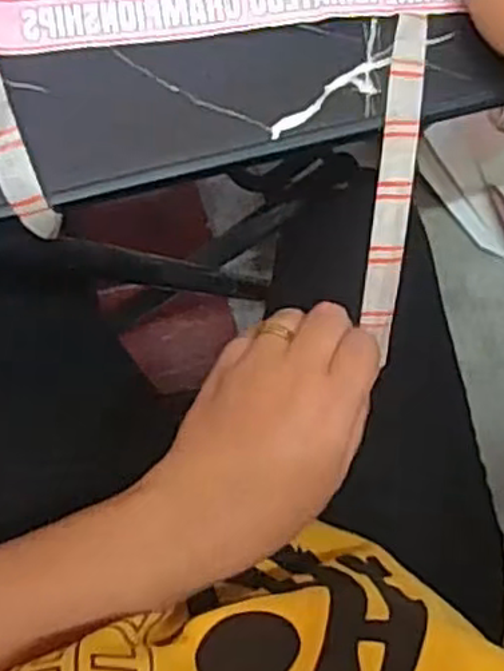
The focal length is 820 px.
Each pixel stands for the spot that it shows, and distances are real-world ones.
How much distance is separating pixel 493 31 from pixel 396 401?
10.90 inches

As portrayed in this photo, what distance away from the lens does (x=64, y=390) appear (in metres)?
0.751

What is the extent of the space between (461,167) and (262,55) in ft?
2.403

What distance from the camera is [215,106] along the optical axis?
0.444 m

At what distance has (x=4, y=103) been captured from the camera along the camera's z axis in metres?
0.407

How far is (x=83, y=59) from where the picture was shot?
0.439 meters

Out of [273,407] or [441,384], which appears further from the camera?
[441,384]

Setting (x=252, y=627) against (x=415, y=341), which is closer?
(x=252, y=627)

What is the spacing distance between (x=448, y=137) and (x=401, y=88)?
0.706 metres

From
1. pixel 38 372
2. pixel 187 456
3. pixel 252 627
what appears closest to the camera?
pixel 252 627

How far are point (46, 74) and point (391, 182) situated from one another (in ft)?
0.614

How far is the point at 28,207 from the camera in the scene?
0.422 metres

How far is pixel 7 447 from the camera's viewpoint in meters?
0.714

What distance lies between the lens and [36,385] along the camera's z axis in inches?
28.65

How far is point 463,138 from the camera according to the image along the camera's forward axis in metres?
1.110

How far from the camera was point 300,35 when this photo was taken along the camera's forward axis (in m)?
0.450

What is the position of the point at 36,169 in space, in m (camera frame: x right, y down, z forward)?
(-0.109, -0.084, 0.422)

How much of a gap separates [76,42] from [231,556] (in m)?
0.278

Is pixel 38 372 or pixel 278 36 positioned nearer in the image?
pixel 278 36

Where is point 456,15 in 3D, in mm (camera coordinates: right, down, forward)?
(113, -176, 457)

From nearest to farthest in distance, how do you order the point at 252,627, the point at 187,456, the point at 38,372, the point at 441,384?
the point at 252,627, the point at 187,456, the point at 441,384, the point at 38,372

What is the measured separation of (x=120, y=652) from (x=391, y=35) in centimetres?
34.2

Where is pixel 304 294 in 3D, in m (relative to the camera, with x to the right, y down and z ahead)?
(0.042, -0.033, 0.669)
